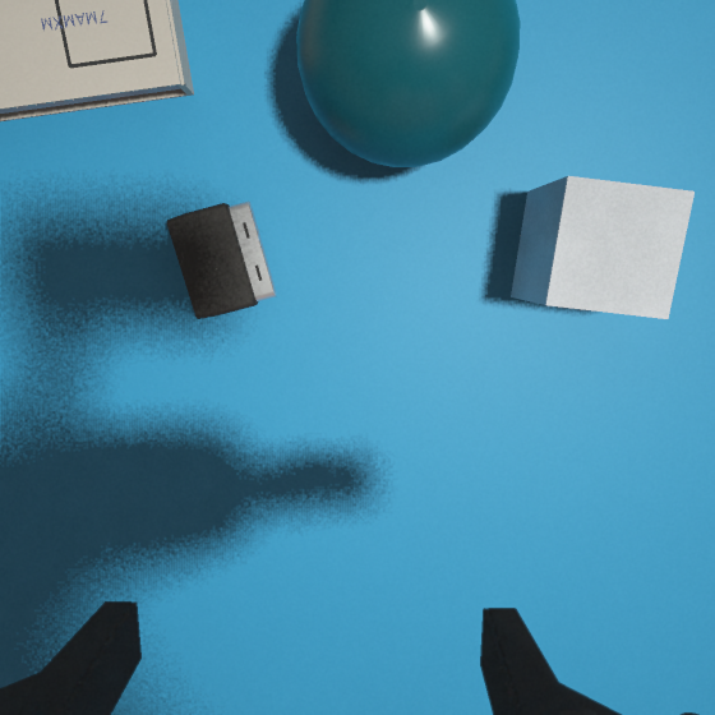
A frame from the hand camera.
Prompt: How far is the spot at pixel (x=142, y=72) from where the picture was taken? In cm, please. Just the number.
Response: 16.8

Prompt: Tell me how far into the scene the spot at pixel (x=502, y=192) sits, measured from the camera. In cm, please. Just the number.
Response: 18.7

Prompt: If you measured straight from the plug at (x=221, y=258) to the spot at pixel (x=227, y=314) with a ruler, what would you get? In cm, please. Just the number.
Response: 2.1

Prompt: Checking: how far is the ball at (x=406, y=73) from my camera right now? In cm, please. Just the number.
Response: 12.8

Prompt: Judge whether the block at (x=602, y=245) lies more than 7cm away from the camera.
Response: Yes

Prompt: The plug at (x=221, y=258) — depth? In cm, please. Just the number.
Response: 17.9

Prompt: Which object has the greater depth, the spot at pixel (x=488, y=60) or the spot at pixel (x=227, y=314)?
Response: spot at pixel (x=227, y=314)

